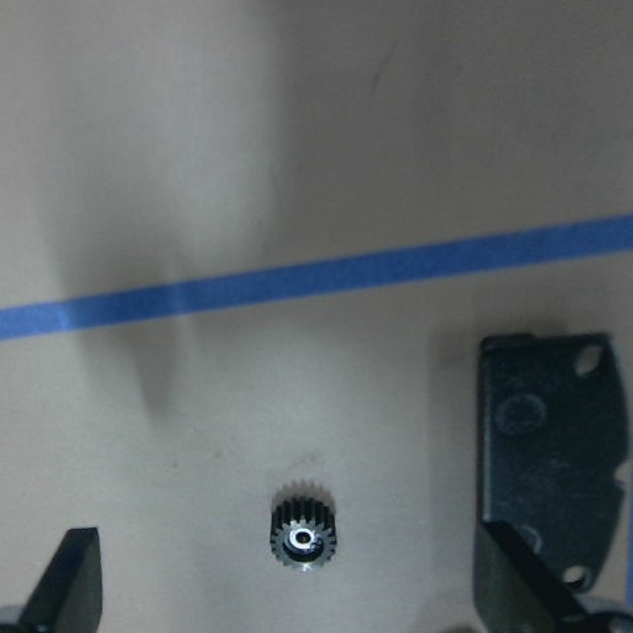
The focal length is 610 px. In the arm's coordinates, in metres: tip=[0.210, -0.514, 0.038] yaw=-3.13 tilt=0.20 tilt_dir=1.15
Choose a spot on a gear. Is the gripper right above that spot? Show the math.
Gear: at (303, 537)
Where the gripper would land: (285, 460)
Error right in the image ≈ 0.007 m
Error up in the image ≈ -0.025 m
Image right, in the arm's axes = (cos(yaw), sin(yaw)) = (cos(-3.13), sin(-3.13)) = (-1.000, -0.012)
Image up, in the arm's axes = (-sin(yaw), cos(yaw)) = (0.012, -1.000)
Move = error right · image right + error up · image up = 0.007 · (-1.000, -0.012) + (-0.025) · (0.012, -1.000) = (-0.007, 0.025) m
Goal = tip + move = (0.210, -0.514) + (-0.007, 0.025) = (0.203, -0.489) m
Length of the move = √((-0.007)² + 0.025²) = 0.026 m
Lined up (within 0.02 m)? 0.026 ≥ 0.02, so no
